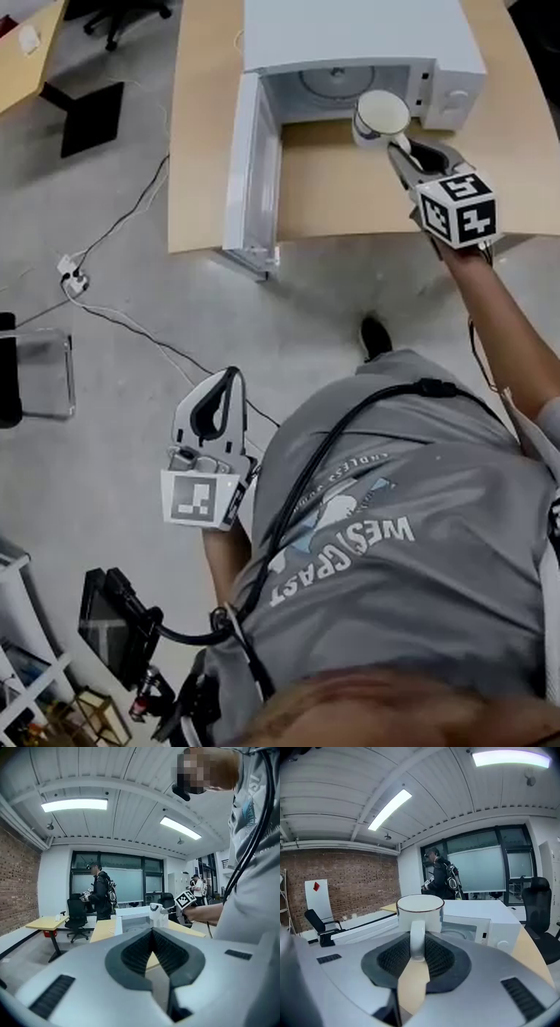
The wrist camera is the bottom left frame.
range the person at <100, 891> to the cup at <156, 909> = 3.9 ft
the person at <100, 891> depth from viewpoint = 4.4 ft
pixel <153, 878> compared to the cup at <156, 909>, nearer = the cup at <156, 909>
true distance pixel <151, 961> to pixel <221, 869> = 26.0 ft
